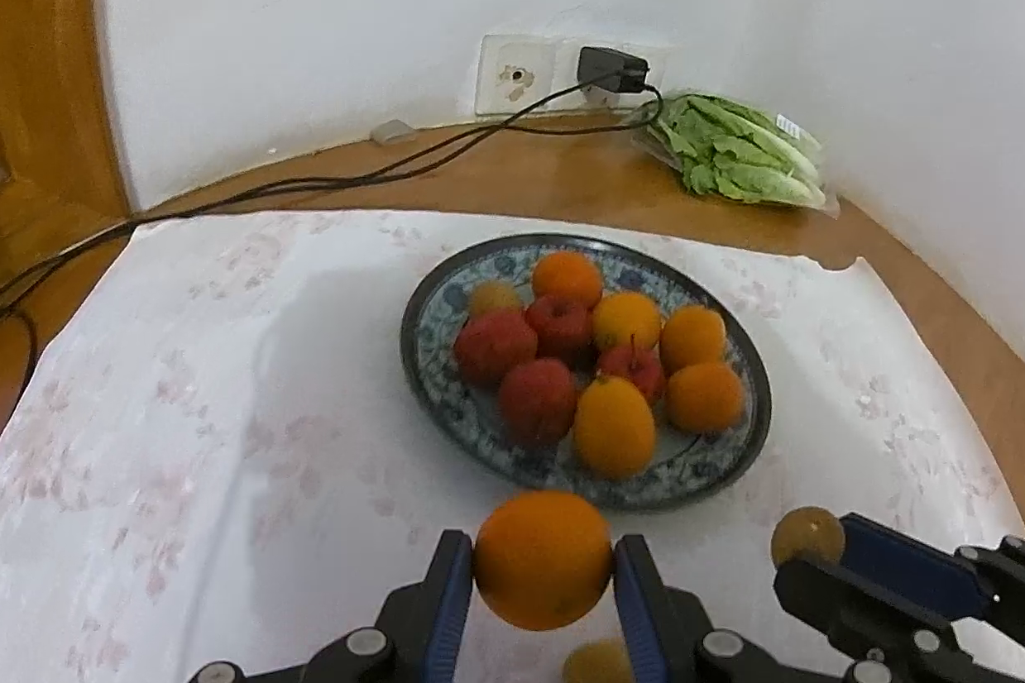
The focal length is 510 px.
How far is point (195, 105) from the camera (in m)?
0.265
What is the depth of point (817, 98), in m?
0.501
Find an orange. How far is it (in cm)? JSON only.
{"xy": [543, 558], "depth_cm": 11.0}
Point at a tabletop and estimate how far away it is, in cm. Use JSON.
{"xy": [146, 513], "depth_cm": 15.3}
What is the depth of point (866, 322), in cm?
32.4
